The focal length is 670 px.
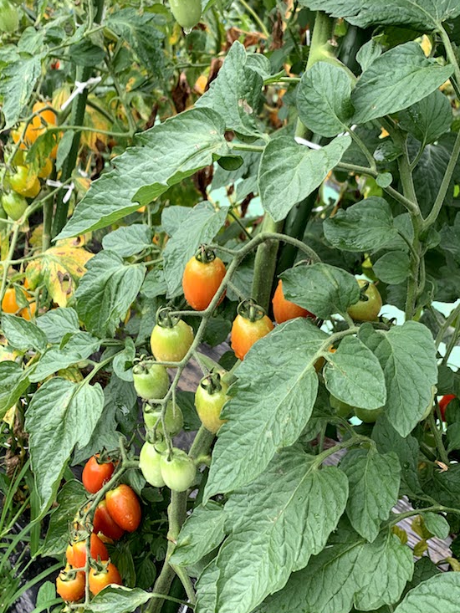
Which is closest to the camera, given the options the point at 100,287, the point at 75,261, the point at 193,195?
the point at 100,287

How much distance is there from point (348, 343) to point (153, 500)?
483mm

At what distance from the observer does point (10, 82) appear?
0.91 meters

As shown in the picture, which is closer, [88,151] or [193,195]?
[193,195]

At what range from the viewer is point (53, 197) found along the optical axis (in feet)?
4.29

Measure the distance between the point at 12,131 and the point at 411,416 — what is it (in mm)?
1182

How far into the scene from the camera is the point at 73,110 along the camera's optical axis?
1176 millimetres

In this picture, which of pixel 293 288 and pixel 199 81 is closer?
pixel 293 288

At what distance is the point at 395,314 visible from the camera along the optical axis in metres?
2.02

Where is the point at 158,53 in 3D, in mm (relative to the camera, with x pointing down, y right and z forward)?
(-373, -105, 986)

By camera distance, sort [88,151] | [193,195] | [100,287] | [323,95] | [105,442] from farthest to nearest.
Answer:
[88,151] > [193,195] > [105,442] > [100,287] > [323,95]

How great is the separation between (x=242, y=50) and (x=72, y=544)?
2.04ft

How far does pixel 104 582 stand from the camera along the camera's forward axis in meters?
0.81

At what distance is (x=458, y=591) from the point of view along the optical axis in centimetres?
49

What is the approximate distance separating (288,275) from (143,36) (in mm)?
550

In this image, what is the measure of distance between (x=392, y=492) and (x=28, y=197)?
3.28 feet

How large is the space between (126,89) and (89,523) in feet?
2.77

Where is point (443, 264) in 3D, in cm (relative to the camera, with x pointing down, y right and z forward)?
(-6, 28, 90)

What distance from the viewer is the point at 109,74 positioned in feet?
3.78

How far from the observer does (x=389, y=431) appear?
0.62 meters

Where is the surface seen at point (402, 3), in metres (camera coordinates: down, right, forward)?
(-0.26, 0.15, 0.57)

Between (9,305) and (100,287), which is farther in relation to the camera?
(9,305)

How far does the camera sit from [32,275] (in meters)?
1.18
